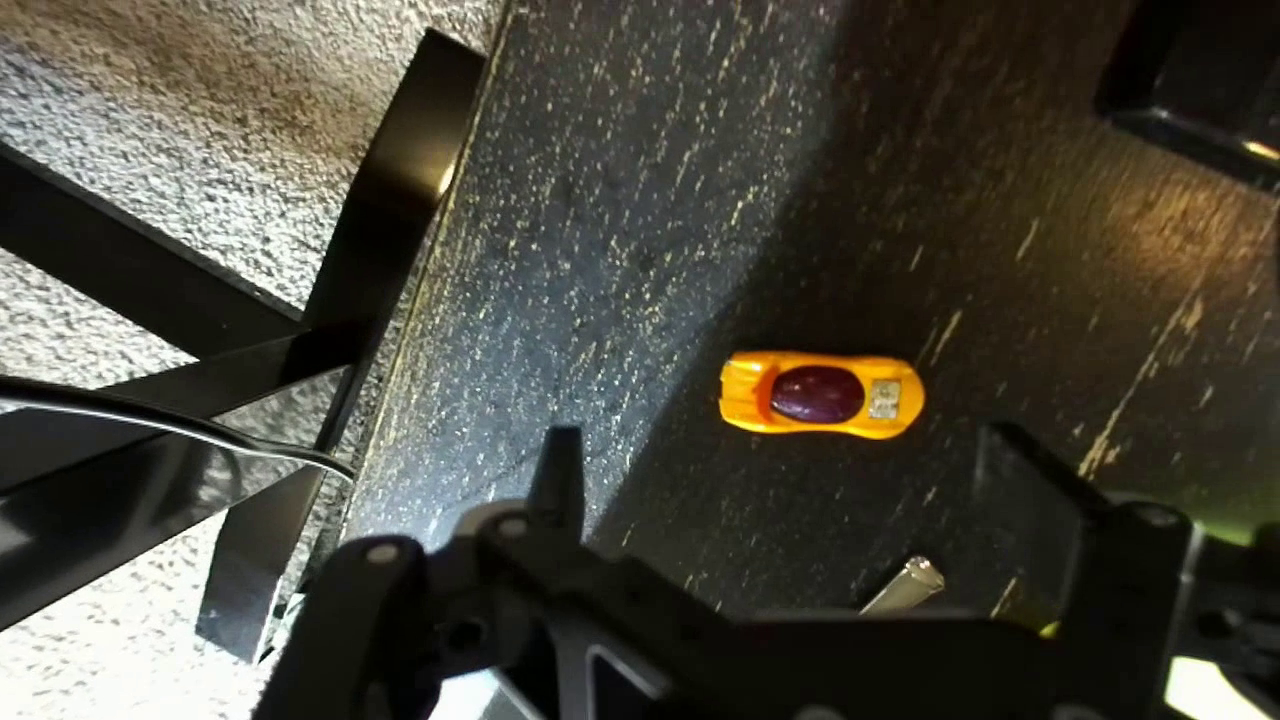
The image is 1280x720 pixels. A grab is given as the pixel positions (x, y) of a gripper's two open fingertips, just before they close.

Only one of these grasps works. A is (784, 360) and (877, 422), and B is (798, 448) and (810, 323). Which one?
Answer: B

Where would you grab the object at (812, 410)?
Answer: [[814, 452], [824, 321]]

